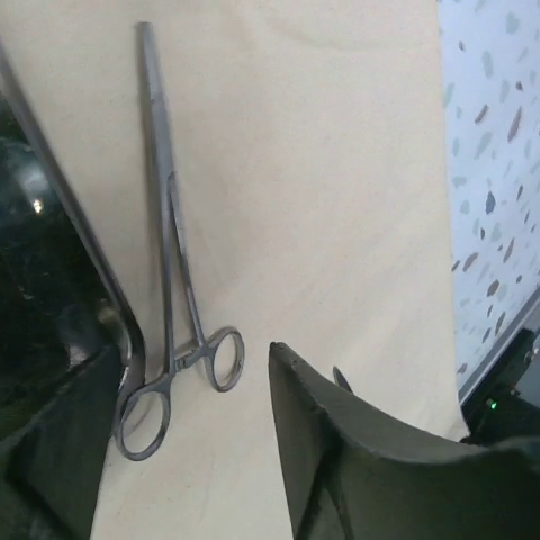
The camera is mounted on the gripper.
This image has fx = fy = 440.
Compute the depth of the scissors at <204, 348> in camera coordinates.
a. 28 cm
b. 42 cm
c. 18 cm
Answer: c
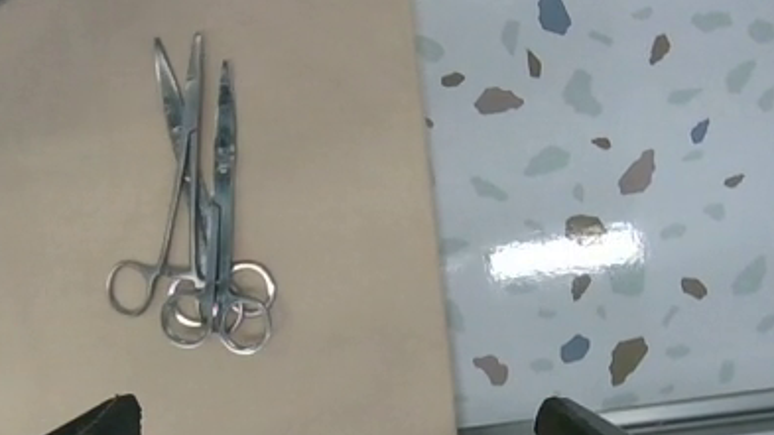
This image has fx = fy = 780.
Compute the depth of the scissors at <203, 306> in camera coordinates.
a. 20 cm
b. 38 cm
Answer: b
